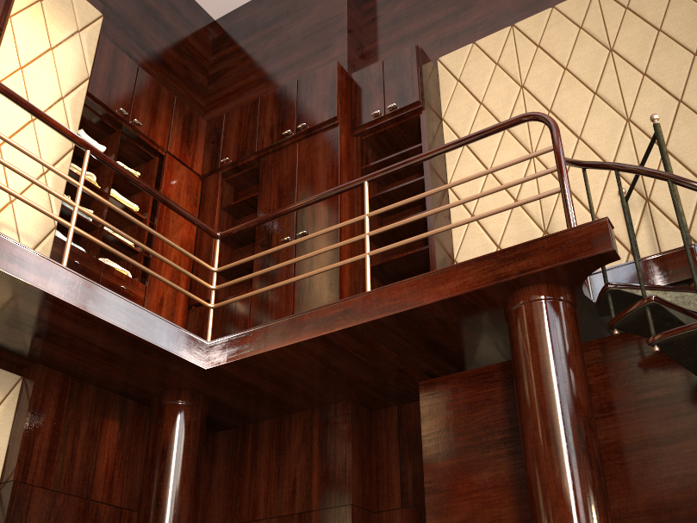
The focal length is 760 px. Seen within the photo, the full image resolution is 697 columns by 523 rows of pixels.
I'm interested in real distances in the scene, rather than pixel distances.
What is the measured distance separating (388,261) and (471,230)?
1.87 feet

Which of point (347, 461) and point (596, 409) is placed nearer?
point (596, 409)

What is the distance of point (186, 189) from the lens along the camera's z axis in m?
5.69

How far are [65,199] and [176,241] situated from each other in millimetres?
1772

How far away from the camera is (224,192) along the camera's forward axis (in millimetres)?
5809

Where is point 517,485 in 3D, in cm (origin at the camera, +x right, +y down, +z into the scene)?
(75, 100, 336)

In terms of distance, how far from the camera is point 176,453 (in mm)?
4145

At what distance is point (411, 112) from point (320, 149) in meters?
0.67

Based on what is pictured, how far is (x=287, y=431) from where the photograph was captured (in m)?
4.62

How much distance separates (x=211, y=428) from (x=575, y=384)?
2.62m

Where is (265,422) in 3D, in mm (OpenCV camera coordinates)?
(-514, 1003, 4747)

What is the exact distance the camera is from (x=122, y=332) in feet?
12.1

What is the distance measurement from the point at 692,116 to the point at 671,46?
564 mm

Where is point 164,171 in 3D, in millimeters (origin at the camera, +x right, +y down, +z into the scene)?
(-1313, -640, 5537)

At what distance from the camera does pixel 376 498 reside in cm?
435

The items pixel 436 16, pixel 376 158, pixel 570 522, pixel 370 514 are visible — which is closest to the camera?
pixel 570 522

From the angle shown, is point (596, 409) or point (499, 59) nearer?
point (596, 409)

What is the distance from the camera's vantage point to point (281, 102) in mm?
5733

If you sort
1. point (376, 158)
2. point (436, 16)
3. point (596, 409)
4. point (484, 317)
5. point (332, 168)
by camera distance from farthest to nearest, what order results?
point (436, 16), point (376, 158), point (332, 168), point (484, 317), point (596, 409)

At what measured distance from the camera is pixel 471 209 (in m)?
4.91

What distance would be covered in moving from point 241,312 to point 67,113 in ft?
5.39

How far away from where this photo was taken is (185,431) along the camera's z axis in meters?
4.22

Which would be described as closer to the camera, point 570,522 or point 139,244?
point 570,522
